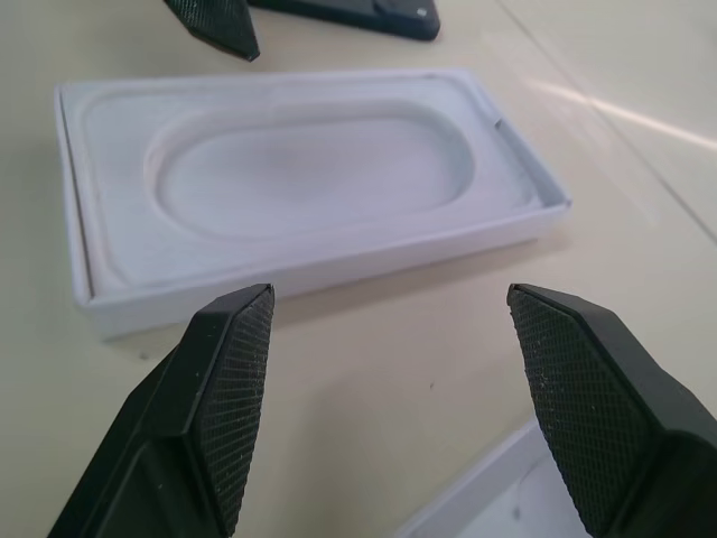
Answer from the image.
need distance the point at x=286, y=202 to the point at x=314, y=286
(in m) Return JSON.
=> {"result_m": 0.037}
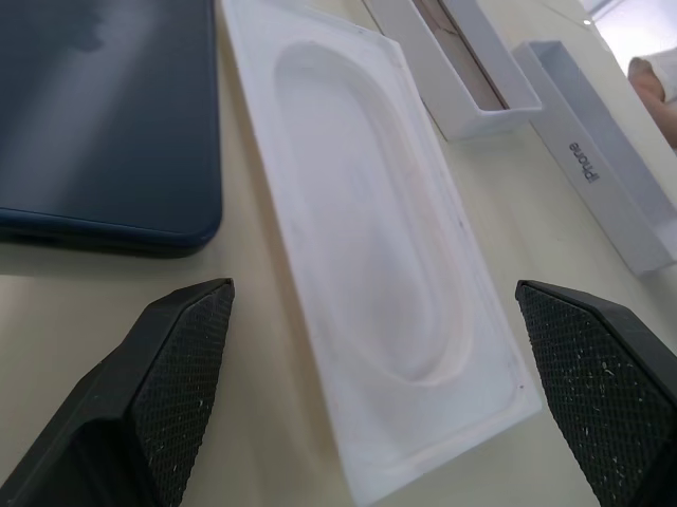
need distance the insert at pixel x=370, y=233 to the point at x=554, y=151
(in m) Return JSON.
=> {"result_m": 0.232}
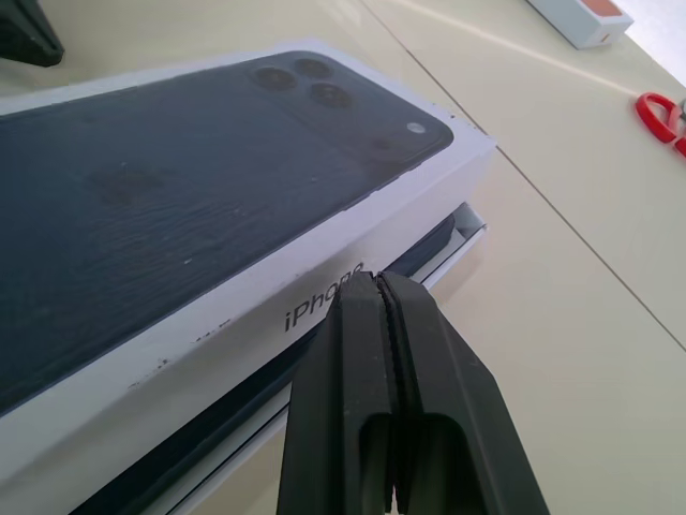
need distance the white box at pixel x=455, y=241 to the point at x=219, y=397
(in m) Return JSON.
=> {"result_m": 0.112}
